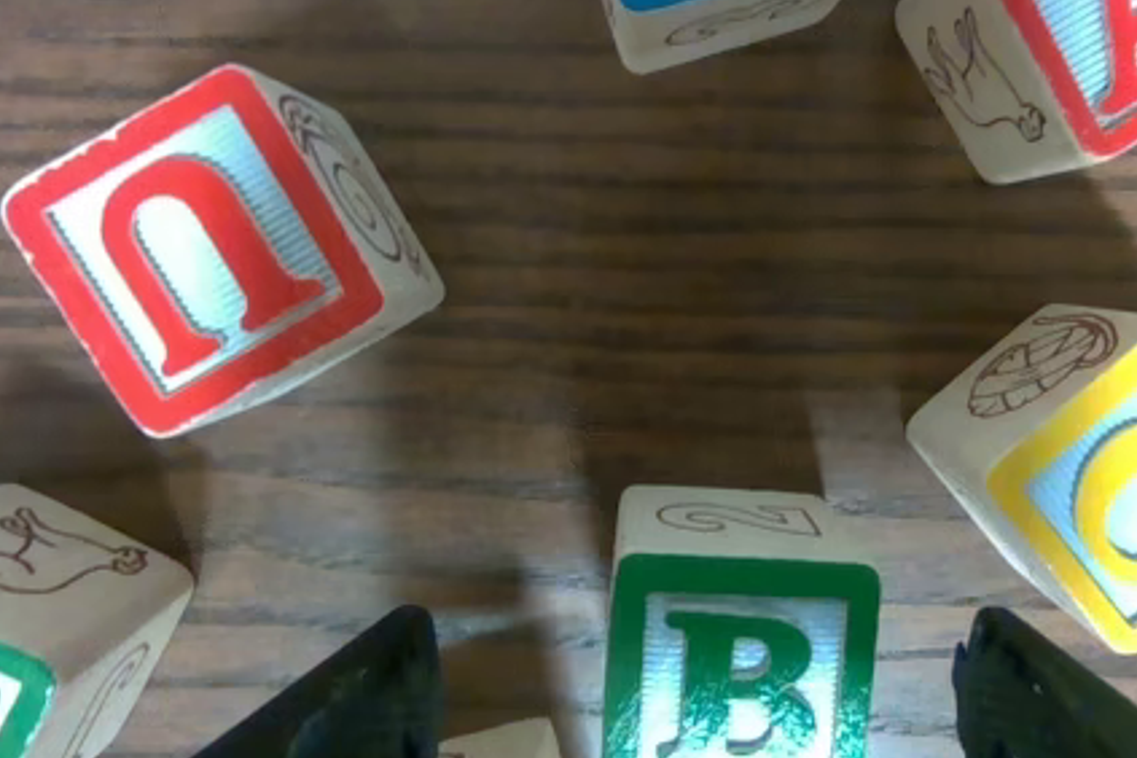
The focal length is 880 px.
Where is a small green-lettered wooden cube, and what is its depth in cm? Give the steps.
Pixel: (748, 592)
Endpoints: (611, 641), (871, 663)
Apparent size = √((871 − 611)² + (663 − 641)²) = 261 px
Physical size ≈ 3.0 cm
Depth = focal length × physical size ÷ apparent size = 880 × 3.0 ÷ 261 = 10.1 cm
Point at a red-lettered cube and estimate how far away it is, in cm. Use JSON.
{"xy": [1106, 4], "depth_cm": 9.4}
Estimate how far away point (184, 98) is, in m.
0.09
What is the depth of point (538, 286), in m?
0.12
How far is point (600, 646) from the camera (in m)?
0.13
